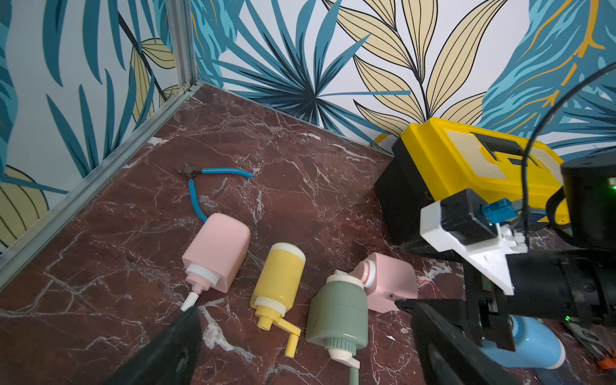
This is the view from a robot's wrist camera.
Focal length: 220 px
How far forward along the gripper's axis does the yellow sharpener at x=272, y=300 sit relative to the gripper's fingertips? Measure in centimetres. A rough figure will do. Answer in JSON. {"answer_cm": 9}
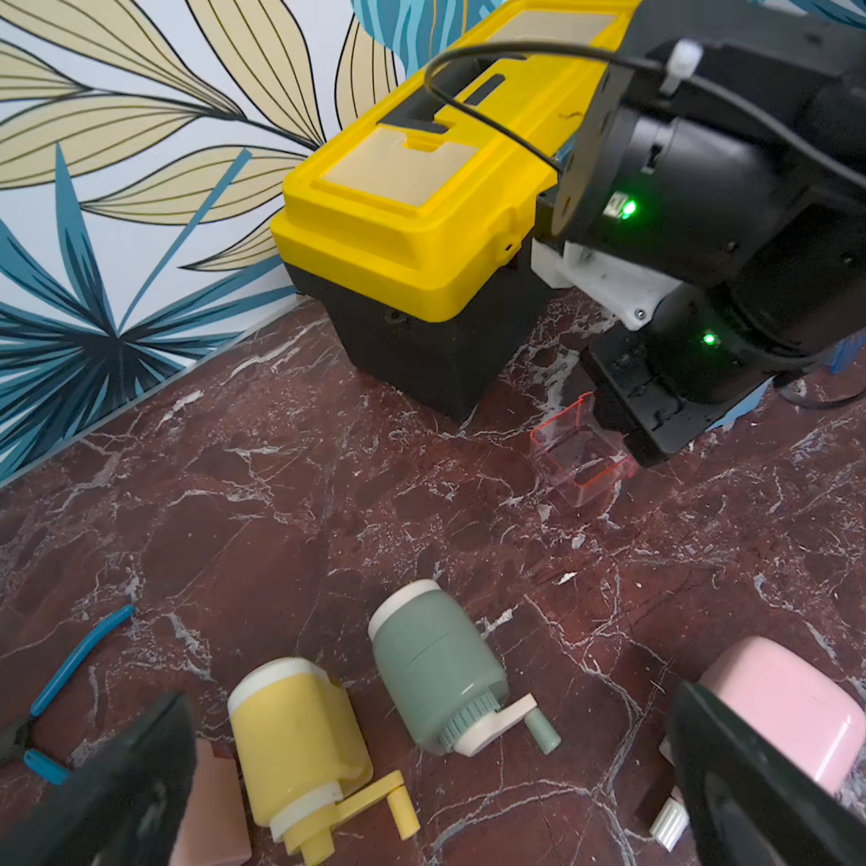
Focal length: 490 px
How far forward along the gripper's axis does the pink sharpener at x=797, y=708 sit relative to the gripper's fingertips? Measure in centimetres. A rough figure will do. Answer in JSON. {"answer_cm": 8}
